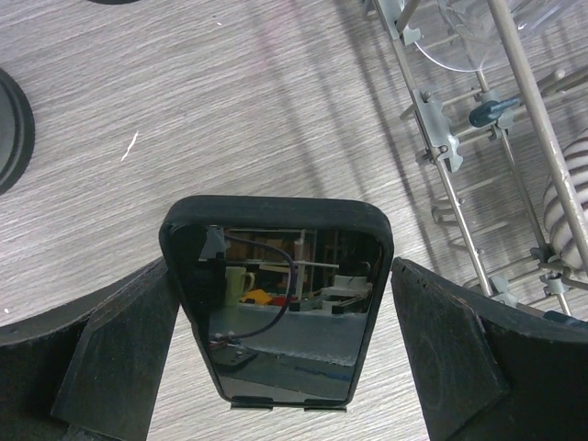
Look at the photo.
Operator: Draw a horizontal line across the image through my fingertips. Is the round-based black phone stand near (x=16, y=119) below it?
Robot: No.
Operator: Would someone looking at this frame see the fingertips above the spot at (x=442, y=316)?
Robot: Yes.
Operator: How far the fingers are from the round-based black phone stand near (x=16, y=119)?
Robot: Measured from the fingertips, the round-based black phone stand near (x=16, y=119) is 24.2cm away.
